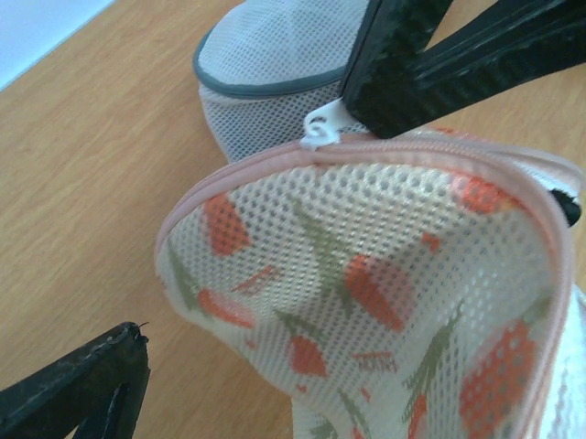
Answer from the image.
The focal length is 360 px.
For the fingers to line up with the bag @ (389, 278), the hand should shift 28 mm to the right.
From the viewpoint of this photo, the bag @ (389, 278) is 102 mm away.
